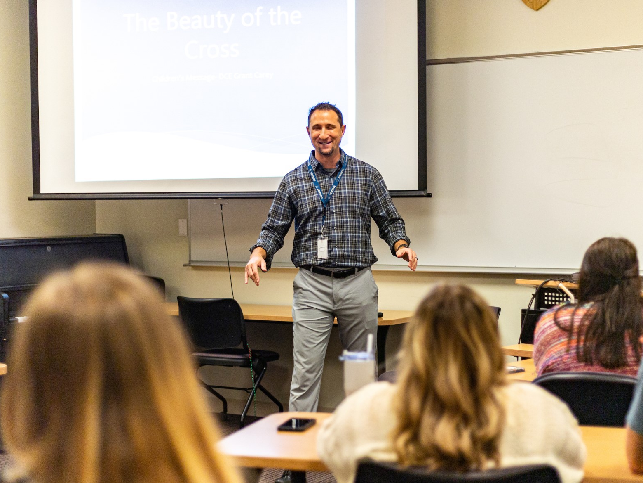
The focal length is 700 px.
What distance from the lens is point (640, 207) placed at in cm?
383

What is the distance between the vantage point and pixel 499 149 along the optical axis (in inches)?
161

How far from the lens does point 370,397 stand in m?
1.26

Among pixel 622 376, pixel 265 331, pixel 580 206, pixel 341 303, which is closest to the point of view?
pixel 622 376

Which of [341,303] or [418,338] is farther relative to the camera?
[341,303]

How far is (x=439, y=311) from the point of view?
118 centimetres

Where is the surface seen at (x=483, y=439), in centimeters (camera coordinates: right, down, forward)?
(26, 32, 113)

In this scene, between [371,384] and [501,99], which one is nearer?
[371,384]

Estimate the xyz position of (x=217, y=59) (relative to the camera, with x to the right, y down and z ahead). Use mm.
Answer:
(-651, -1135, 4372)

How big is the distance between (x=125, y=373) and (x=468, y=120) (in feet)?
12.1

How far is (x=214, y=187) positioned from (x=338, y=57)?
111 cm

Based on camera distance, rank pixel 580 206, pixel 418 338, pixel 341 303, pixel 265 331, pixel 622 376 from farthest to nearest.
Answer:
pixel 265 331, pixel 580 206, pixel 341 303, pixel 622 376, pixel 418 338

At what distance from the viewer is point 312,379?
3.35 metres

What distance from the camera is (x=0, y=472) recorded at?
3426 millimetres

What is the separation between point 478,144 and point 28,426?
3706 mm

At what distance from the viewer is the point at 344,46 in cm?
411

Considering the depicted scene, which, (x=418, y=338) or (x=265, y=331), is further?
(x=265, y=331)

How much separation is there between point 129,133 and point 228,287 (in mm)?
1209

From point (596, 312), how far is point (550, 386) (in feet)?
0.98

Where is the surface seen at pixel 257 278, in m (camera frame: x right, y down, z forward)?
(-0.29, 0.17, 3.16)

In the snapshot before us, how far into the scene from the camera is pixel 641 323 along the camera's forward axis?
1.89 meters

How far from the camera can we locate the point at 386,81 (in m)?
4.05

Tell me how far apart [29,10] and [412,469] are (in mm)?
4614
